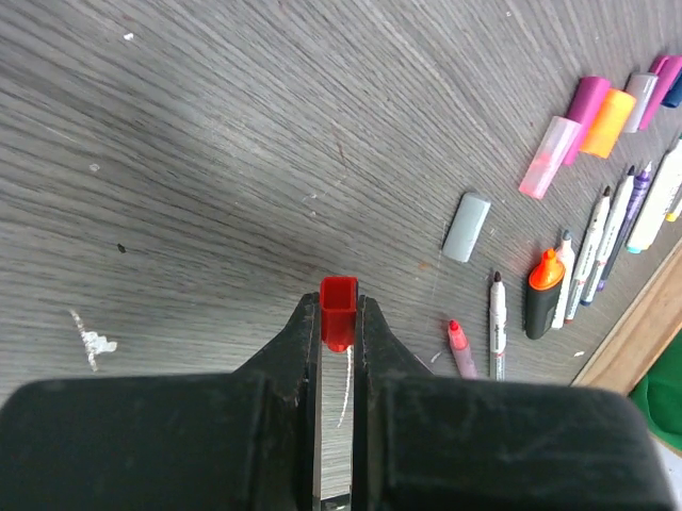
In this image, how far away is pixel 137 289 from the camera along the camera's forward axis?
0.118 metres

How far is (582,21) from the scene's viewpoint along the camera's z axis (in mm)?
175

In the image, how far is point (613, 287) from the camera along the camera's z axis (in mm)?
415

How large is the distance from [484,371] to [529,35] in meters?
0.234

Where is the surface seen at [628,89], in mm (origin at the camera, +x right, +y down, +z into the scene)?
(156, -91, 224)

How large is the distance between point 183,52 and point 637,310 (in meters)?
0.569

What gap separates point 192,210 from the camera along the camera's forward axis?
0.116 m

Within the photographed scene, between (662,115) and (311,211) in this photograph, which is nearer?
(311,211)

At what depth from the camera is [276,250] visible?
0.462 feet

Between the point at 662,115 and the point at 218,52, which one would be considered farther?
the point at 662,115

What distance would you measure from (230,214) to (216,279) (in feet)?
0.074

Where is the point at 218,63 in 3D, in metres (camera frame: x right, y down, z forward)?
(-0.030, -0.047, 0.101)

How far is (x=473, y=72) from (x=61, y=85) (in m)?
0.131

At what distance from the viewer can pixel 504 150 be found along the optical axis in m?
0.188

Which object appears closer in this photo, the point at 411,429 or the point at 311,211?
the point at 411,429

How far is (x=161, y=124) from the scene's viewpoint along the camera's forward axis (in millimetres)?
100

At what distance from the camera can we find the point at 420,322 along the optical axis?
221 mm

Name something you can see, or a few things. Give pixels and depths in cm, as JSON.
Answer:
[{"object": "red cap", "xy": [339, 293], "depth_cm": 13.3}]
